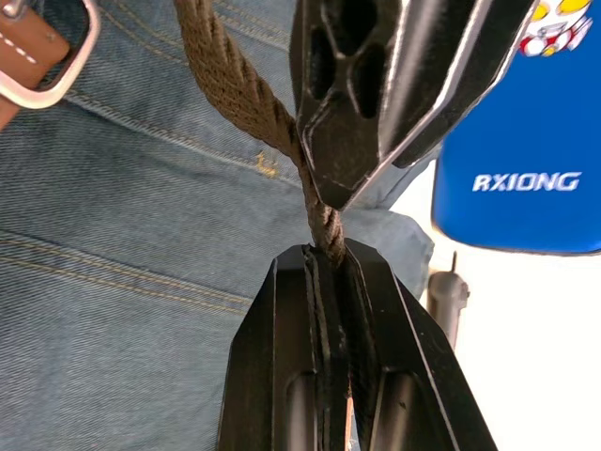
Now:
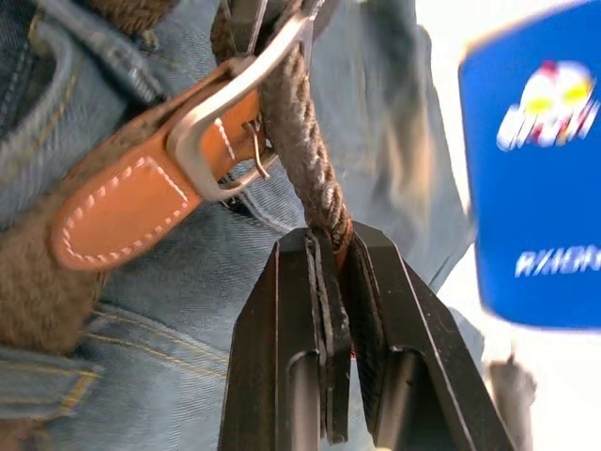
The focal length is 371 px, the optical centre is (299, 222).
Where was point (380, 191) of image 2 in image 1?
hidden
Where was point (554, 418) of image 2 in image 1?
[477, 321]
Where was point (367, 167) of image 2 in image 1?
hidden
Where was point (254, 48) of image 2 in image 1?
out of view
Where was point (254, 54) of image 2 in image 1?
out of view
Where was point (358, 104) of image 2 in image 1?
out of view
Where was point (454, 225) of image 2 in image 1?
hidden
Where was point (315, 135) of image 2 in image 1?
moved
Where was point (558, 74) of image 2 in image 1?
out of view
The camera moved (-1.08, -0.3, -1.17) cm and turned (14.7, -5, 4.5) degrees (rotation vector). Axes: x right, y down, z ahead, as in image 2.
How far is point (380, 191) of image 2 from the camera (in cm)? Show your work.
Same point in image 1: hidden, so can't triangulate
Depth by eye ≈ 31.1 cm
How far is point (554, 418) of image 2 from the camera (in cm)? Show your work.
Same point in image 1: (477, 321)
Lens distortion: small
With the camera's turn undone = (477, 321) rotated by (-14.7, 5, -4.5) degrees = (554, 423)
Parallax in y = 423 - 418 = 5 px, too small to triangulate
Depth by eye ≈ 46.5 cm
